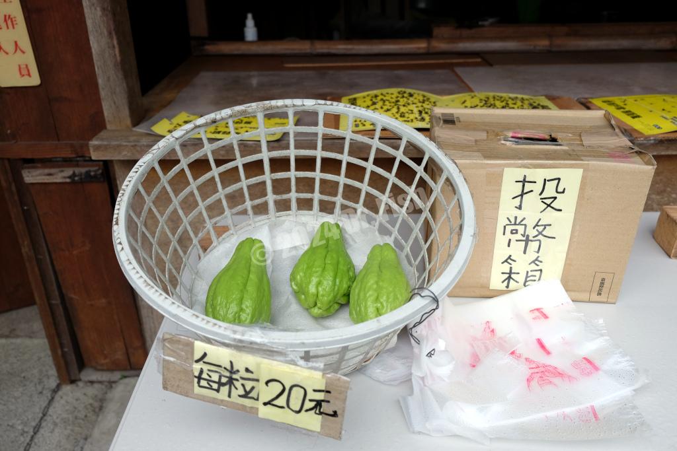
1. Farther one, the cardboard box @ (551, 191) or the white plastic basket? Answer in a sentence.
Of the cardboard box @ (551, 191) and the white plastic basket, the one farther from the camera is the white plastic basket.
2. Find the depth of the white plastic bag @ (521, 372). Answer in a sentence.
The estimated depth of the white plastic bag @ (521, 372) from the camera is 29.6 inches.
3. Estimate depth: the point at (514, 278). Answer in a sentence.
The range from the camera to the point at (514, 278) is 34.0 inches.
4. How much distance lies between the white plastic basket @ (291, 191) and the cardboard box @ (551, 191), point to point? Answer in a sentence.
Between the white plastic basket @ (291, 191) and the cardboard box @ (551, 191), the distance is 13.5 inches.
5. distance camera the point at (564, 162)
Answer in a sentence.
From where the picture was taken, the point at (564, 162) is about 31.3 inches away.
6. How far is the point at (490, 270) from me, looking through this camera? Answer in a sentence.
Looking through the camera, the point at (490, 270) is about 33.8 inches away.
